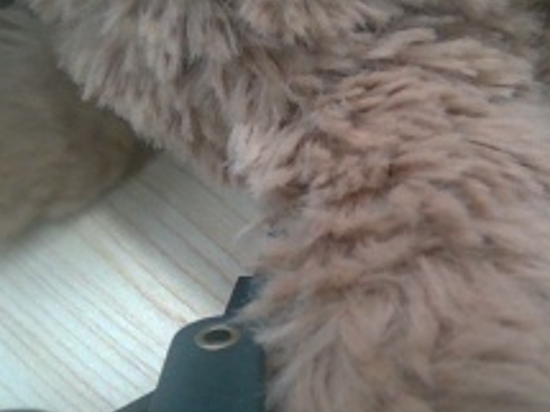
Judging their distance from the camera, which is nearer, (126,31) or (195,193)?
(126,31)

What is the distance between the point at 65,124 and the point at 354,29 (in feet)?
0.299

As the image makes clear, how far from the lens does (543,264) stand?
0.064 m

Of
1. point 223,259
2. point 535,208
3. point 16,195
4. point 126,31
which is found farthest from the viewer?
point 16,195

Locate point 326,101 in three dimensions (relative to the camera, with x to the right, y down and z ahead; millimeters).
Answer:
(8, -15, 81)

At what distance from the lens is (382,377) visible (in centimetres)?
6.0

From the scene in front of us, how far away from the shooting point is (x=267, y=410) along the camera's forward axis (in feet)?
0.216

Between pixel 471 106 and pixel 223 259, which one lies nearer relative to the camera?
pixel 471 106

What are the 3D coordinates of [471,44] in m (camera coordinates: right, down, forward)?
(0.029, -0.023, 0.078)

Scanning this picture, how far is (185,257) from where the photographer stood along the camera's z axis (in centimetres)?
12.9

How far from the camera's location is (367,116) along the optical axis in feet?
0.256

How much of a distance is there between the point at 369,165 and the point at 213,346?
1.24 inches

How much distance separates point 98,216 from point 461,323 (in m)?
0.108

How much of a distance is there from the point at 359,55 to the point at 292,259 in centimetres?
3.1

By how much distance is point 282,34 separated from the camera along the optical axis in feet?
0.261

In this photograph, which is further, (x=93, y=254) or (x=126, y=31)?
(x=93, y=254)

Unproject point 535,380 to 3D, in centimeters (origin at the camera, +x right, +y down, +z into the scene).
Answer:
(2.8, 1.9, 5.6)

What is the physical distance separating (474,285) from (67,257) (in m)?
0.112

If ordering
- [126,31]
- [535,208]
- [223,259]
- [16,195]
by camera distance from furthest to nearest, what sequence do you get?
1. [16,195]
2. [223,259]
3. [126,31]
4. [535,208]

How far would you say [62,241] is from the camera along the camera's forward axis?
5.81 inches

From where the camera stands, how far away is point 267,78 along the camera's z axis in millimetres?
82

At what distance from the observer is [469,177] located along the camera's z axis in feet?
0.230

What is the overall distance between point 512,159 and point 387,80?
0.021 meters
